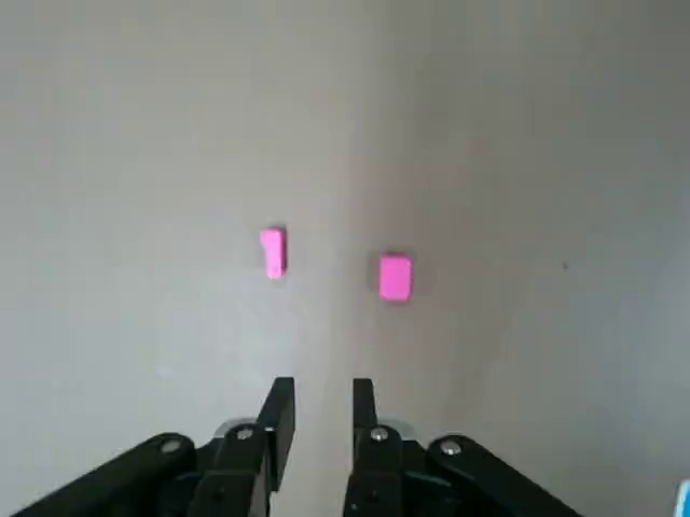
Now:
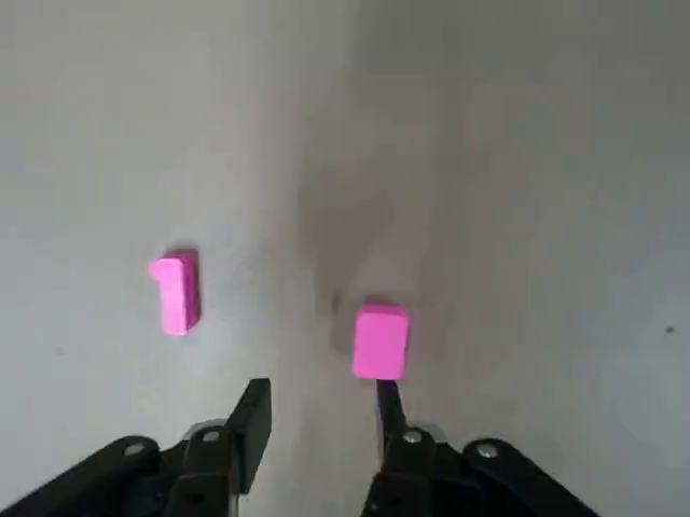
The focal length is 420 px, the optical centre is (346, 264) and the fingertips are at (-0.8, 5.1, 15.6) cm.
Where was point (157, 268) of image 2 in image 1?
[266, 238]
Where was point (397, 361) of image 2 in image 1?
[406, 288]
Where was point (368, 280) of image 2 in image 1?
[388, 238]
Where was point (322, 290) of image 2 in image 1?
[361, 249]
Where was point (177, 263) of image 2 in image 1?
[278, 233]
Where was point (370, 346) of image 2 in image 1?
[389, 279]
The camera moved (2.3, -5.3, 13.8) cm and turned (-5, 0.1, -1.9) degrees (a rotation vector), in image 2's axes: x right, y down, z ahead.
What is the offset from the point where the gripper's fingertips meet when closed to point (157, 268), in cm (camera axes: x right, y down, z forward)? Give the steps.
In image 1: (266, 238)
Lens distortion: small
Without the rotation = (266, 238) rotated by (5, -0.1, 1.9) degrees = (266, 198)
Parallax in x = 266 − 157 = 109 px
Pixels from centre = 266 − 346 = -80 px
Depth = (focal length × move right − pixels from centre × move ahead) / parallax = (420 × 2.3 − (-80) × 13.8) / 109 = (966 − (-1104)) / 109 = 2070 / 109 = 19.0 cm
Right of the camera = (x − centre x) × depth / focal length = (157 − 346) × 19.0 / 420 = -8.6 cm
Down from the camera = (y − centre y) × depth / focal length = (268 − 264) × 19.0 / 420 = 0.2 cm
From the fingertips = (right, down, depth) − fingertips = (-8.6, 0.2, 19.0) − (-0.8, 5.1, 15.6) = (-7.8, -4.9, 3.4) cm
Between the fingers? no
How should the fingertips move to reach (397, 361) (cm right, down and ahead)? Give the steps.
In image 1: (406, 288)
Lens distortion: small
Without the rotation = (406, 288) rotated by (5, -0.1, 1.9) degrees = (405, 253)
Parallax in y = 253 − 361 = -108 px
Pixels from centre = 253 − 264 = -11 px
Depth = (focal length × move down − pixels from centre × move ahead) / parallax = (420 × (-5.3) − (-11) × 13.8) / (-108) = (-2226 − (-151.8)) / (-108) = -2074.2 / (-108) = 19.2 cm
Right of the camera = (x − centre x) × depth / focal length = (397 − 346) × 19.2 / 420 = 2.3 cm
Down from the camera = (y − centre y) × depth / focal length = (361 − 264) × 19.2 / 420 = 4.4 cm
From the fingertips = (right, down, depth) − fingertips = (2.3, 4.4, 19.2) − (-0.8, 5.1, 15.6) = (3.1, -0.7, 3.6) cm
Between the fingers? no
